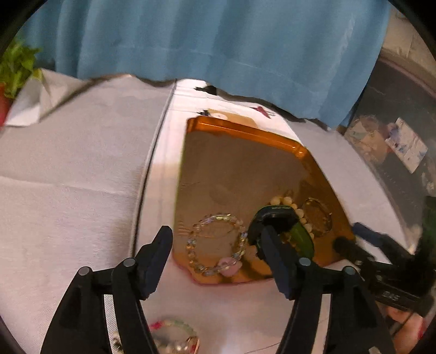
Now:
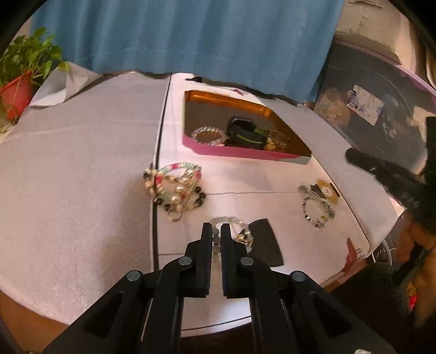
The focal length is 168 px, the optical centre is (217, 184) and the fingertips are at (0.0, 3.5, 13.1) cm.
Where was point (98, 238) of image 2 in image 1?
out of view
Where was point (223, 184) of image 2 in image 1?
[233, 344]
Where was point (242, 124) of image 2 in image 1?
[276, 223]
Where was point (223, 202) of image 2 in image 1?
out of view
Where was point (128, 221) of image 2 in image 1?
out of view
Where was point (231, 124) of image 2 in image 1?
[259, 221]
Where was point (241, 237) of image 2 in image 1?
out of view
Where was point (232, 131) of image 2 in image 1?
[260, 242]
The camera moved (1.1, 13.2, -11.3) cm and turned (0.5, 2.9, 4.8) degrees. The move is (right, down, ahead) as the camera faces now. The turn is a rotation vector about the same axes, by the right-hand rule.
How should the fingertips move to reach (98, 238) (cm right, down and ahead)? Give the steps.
Match in image 1: out of view, so can't triangulate
Depth: about 12.1 cm
Right of the camera: about -11.0 cm
Down from the camera: about 5.0 cm
From the fingertips = (right, down, depth) - fingertips = (-11.0, 5.0, 12.1) - (0.0, 3.5, 13.1) = (-11.0, 1.5, -1.0) cm
Is that point where the fingertips would close? no
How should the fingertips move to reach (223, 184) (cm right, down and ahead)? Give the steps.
Match in image 1: (233, 344)
Lens distortion: too large to triangulate
Depth: about 20.6 cm
Right of the camera = (x - centre x) * depth / focal length = (223 - 217) * 20.6 / 168 = 0.7 cm
Down from the camera = (y - centre y) * depth / focal length = (184 - 184) * 20.6 / 168 = 0.0 cm
From the fingertips = (right, down, depth) - fingertips = (0.7, 0.0, 20.6) - (0.0, 3.5, 13.1) = (0.7, -3.5, 7.5) cm
Is that point where the fingertips would close? no
